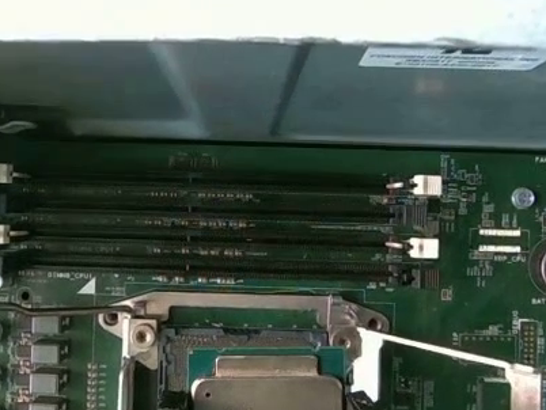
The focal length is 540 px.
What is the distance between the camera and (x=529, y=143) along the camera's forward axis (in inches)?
7.56

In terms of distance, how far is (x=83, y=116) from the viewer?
0.177 m

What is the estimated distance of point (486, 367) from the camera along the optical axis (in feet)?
0.648

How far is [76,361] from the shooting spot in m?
0.189

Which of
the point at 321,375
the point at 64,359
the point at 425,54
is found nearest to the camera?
the point at 425,54

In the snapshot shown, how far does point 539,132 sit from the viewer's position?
0.170 m

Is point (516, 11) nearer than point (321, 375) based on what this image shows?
Yes

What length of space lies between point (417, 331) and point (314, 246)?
0.048 m

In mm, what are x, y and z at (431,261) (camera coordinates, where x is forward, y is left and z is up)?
(187, -53, -19)

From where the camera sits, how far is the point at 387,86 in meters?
0.113

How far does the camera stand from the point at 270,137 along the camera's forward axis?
7.34 inches

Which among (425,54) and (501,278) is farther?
(501,278)

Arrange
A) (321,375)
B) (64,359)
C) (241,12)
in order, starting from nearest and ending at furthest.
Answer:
(241,12) < (321,375) < (64,359)

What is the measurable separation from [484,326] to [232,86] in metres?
0.137

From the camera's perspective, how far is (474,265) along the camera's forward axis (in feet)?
0.649

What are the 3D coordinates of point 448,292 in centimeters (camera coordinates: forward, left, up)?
(19.7, -6.2, -3.1)

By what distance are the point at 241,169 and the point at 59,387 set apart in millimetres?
100

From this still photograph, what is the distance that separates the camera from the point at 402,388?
0.196 m

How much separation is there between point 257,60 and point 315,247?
4.28 inches

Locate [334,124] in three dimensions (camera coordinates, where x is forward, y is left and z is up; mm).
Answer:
(162, -18, 24)

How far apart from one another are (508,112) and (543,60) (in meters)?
0.049

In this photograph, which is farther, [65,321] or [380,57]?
[65,321]

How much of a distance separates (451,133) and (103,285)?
0.130m
